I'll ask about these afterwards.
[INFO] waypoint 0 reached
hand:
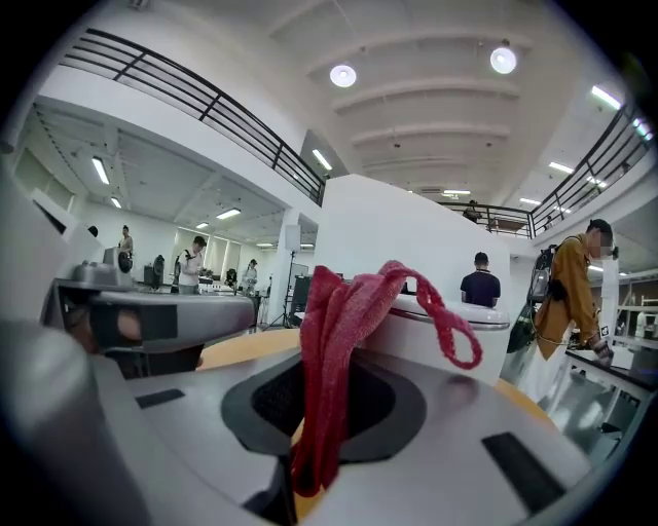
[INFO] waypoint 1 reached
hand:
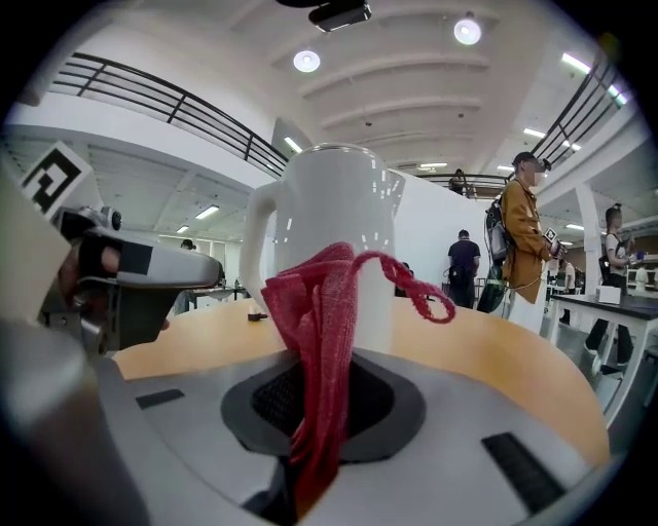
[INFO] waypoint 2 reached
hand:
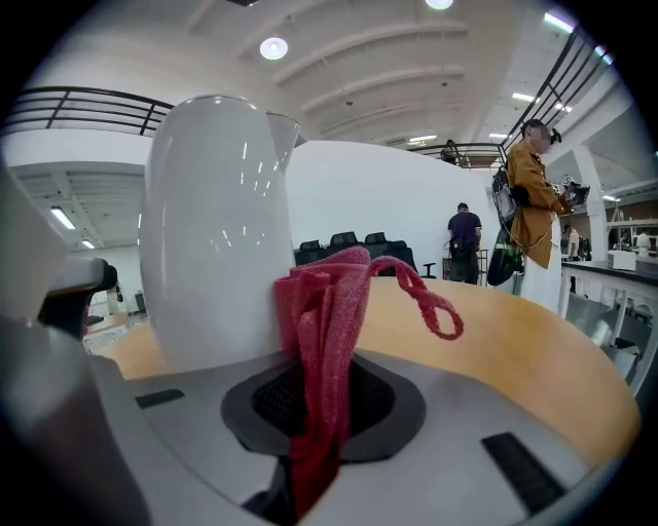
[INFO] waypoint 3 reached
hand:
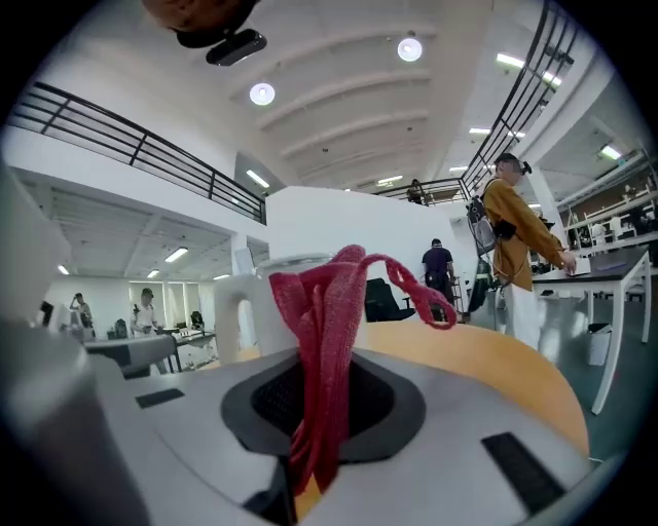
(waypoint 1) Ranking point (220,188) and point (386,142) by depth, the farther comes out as point (386,142).
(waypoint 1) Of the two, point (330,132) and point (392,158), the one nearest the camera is point (330,132).
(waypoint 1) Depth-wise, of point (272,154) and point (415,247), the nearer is point (415,247).
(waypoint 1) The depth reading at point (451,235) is 8 ft.
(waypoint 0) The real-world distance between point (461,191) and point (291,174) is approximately 26 ft.
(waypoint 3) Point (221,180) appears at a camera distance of 10 ft.
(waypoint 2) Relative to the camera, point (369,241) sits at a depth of 8 ft.
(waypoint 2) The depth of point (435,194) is 8 ft.
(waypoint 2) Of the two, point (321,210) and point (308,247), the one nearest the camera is point (308,247).
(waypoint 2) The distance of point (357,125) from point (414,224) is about 20 ft.
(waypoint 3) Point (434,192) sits 15 ft from the camera.
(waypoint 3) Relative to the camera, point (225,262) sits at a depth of 17 ft.
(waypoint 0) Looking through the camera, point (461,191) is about 19 ft away.
